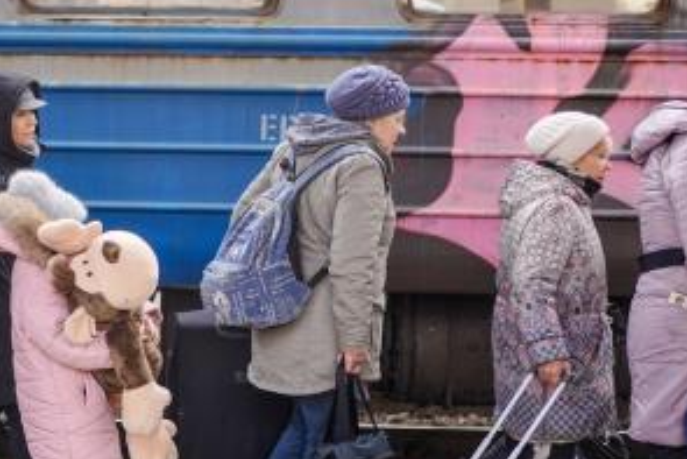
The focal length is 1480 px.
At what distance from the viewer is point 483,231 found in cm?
629

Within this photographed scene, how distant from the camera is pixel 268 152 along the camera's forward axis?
6.19m

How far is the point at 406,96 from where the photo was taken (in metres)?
4.65

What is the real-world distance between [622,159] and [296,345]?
224 cm

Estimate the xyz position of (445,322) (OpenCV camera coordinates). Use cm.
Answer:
(44, 41, 657)

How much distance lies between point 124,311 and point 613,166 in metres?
2.71

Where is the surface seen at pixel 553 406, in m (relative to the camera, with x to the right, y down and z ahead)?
(0.61, 0.52, 4.44)

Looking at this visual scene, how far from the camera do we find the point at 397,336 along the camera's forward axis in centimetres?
660

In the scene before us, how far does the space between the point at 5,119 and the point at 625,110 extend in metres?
2.74

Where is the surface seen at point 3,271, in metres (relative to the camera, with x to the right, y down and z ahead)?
(-1.07, 0.13, 4.56)

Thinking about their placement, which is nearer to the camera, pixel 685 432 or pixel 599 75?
pixel 685 432

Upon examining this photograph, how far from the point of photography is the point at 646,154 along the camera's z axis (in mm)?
4326

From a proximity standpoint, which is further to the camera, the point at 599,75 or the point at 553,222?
the point at 599,75

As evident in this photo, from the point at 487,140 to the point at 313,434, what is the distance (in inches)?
78.5

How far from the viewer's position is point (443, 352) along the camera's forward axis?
660 cm

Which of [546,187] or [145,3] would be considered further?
[145,3]

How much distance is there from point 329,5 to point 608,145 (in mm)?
1935

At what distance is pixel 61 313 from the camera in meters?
4.37

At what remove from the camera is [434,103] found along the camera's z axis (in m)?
6.22

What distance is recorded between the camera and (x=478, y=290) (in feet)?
20.9

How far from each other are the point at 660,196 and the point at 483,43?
82.7 inches
